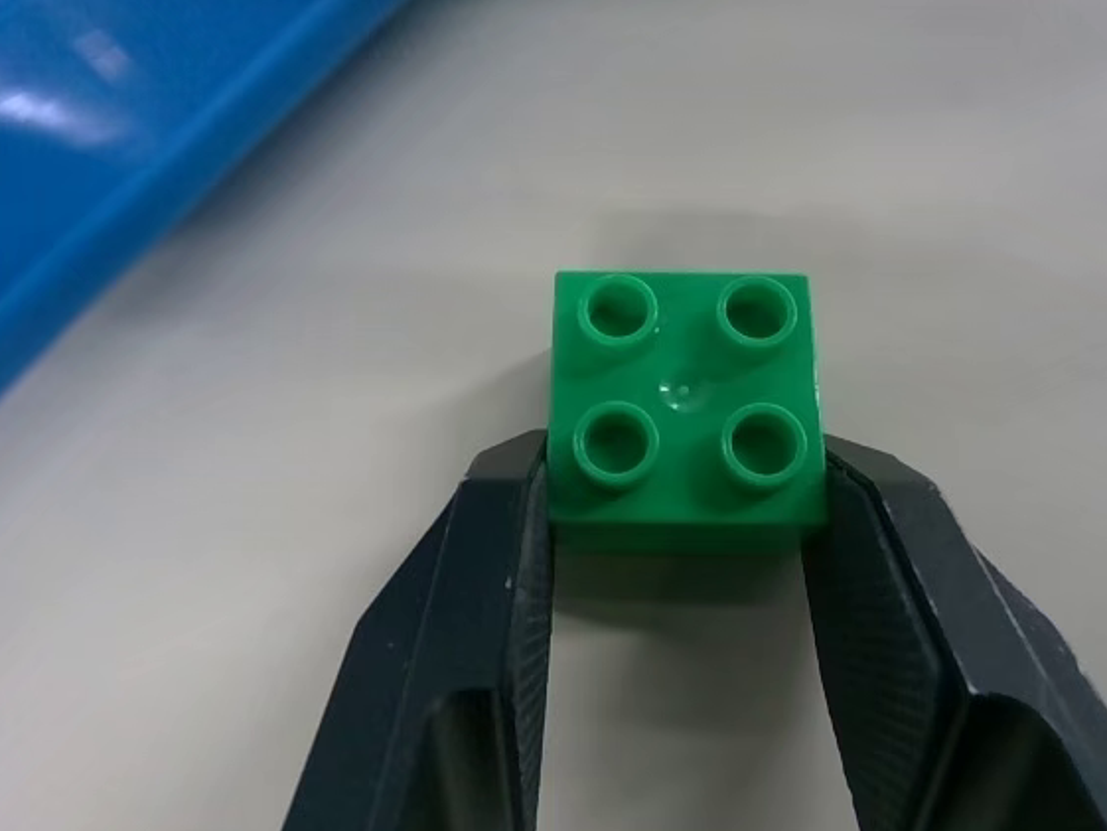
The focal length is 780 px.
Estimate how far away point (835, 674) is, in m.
0.088
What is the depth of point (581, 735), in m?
0.094
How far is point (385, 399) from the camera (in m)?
0.113
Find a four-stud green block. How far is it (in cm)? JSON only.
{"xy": [679, 413], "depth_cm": 9.1}
